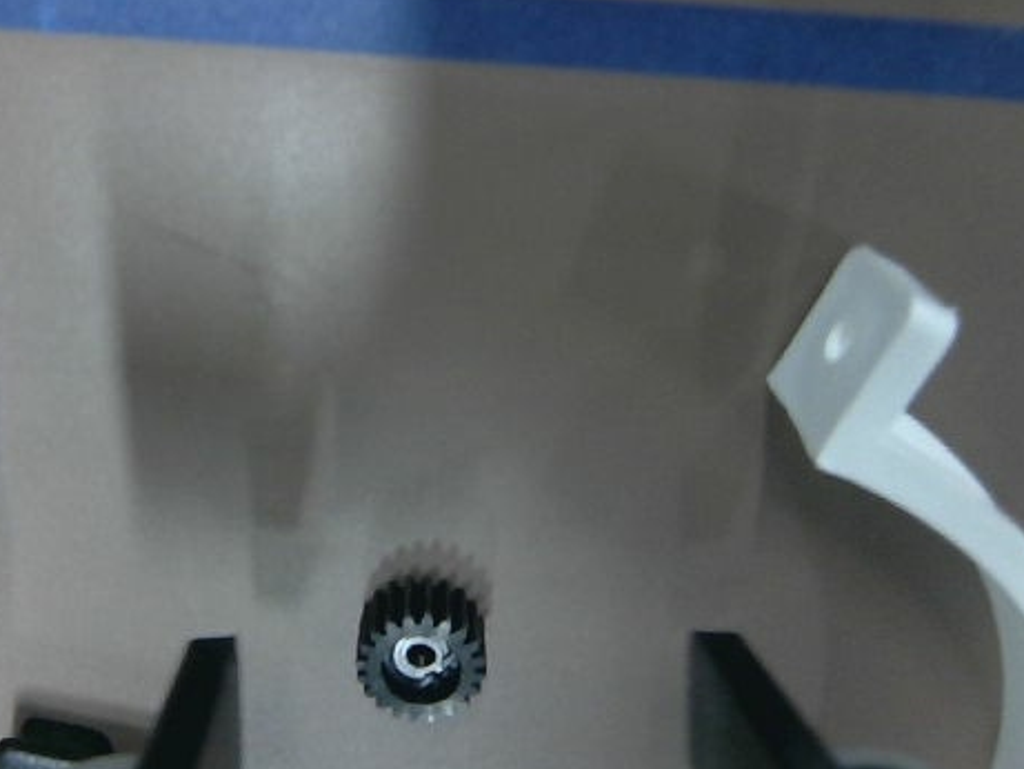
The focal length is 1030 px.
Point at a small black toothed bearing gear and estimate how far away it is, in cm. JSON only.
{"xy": [423, 656], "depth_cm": 17.4}
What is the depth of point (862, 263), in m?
0.147
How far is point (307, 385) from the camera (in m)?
0.165
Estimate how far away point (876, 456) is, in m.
0.136
